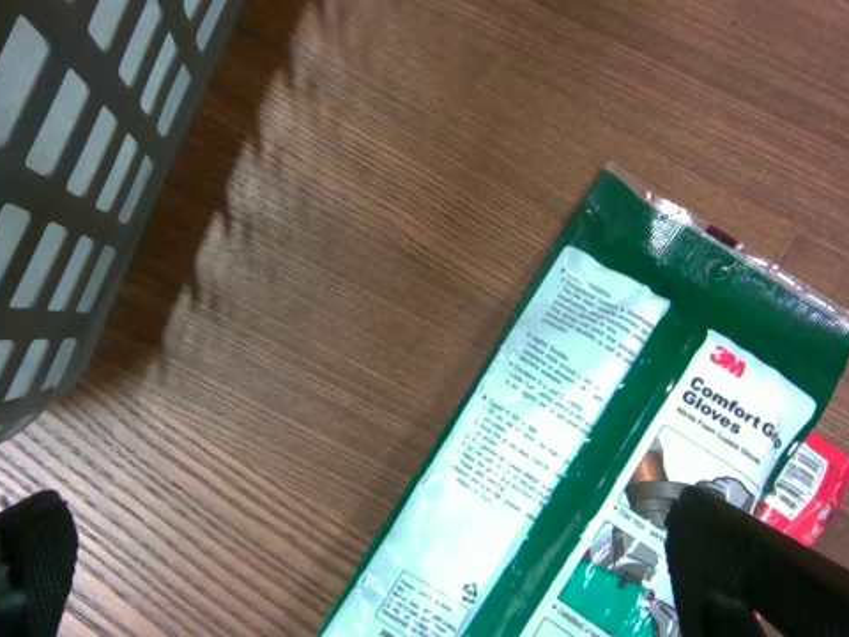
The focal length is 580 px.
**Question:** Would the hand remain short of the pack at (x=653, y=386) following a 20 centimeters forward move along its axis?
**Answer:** No

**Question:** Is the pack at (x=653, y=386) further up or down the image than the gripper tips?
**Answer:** Up

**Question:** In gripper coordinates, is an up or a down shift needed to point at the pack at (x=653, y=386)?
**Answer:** Down

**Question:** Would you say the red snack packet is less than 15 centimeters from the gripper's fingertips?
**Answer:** No

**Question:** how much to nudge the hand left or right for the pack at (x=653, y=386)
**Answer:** 11.9 centimeters right

